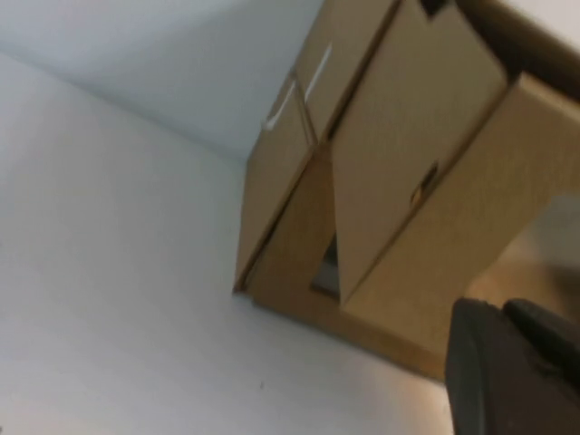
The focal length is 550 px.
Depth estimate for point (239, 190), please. 664 mm
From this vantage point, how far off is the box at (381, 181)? 280 mm
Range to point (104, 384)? 315 mm
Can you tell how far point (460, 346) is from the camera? 108 mm
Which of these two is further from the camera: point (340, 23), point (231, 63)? point (231, 63)
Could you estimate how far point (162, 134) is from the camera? 699 mm
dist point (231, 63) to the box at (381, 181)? 449 mm
